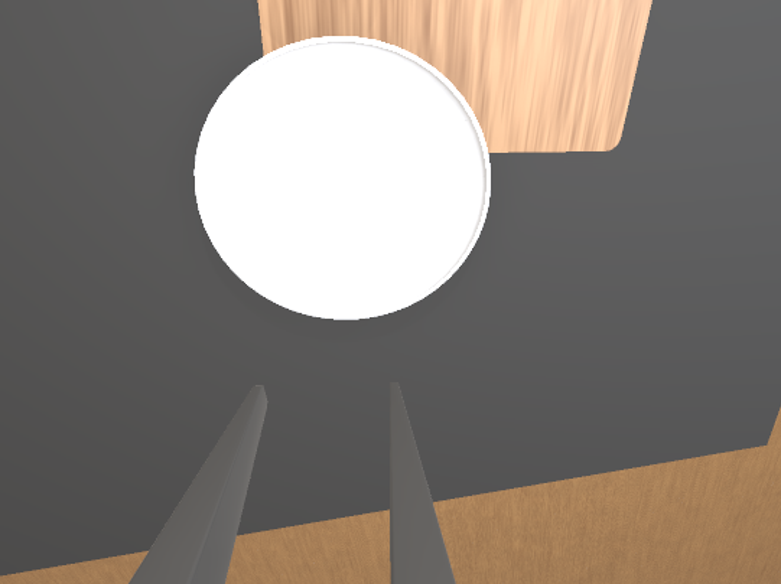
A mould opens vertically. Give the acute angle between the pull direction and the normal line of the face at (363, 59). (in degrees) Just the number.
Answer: 22
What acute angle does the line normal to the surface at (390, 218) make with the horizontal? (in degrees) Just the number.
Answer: 90
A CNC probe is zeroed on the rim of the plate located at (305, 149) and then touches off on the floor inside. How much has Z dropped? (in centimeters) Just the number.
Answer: 1.3
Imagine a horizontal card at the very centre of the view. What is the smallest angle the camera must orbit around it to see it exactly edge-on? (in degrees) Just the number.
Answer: 59
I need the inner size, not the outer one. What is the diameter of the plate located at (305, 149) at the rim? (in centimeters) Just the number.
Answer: 18.4
